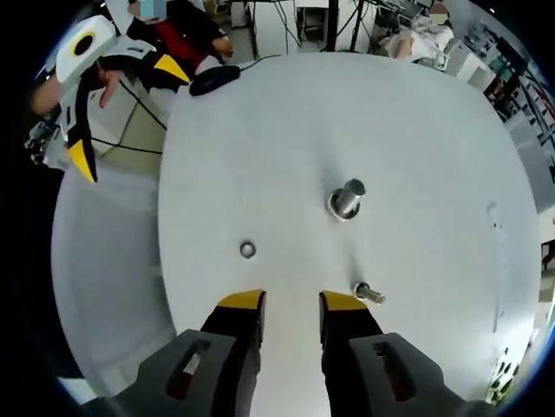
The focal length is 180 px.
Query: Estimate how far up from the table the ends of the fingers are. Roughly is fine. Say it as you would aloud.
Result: seven centimetres
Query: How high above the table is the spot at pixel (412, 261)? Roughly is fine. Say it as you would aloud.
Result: zero centimetres
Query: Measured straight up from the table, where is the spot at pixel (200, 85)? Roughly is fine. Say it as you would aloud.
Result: two centimetres
